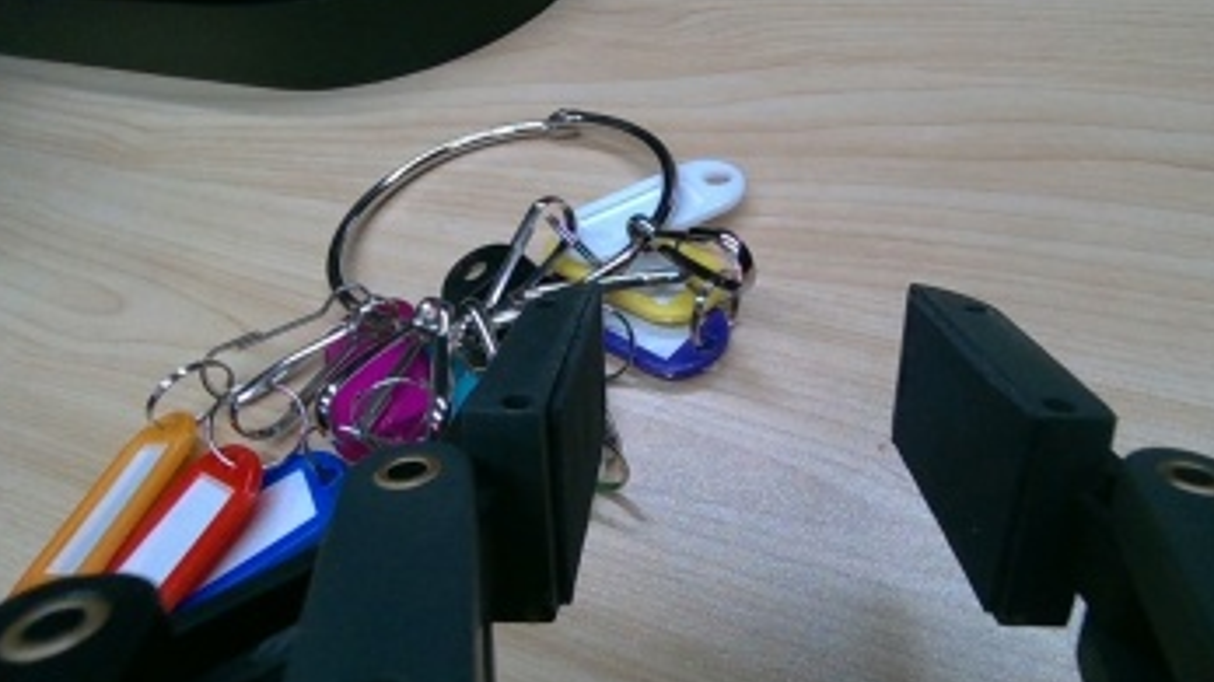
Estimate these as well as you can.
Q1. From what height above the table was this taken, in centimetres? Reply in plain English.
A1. The camera is at 12.6 centimeters.

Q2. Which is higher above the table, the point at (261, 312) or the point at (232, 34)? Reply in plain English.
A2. It's the point at (232, 34).

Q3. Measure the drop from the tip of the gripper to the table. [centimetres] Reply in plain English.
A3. The drop is 3.6 centimeters.

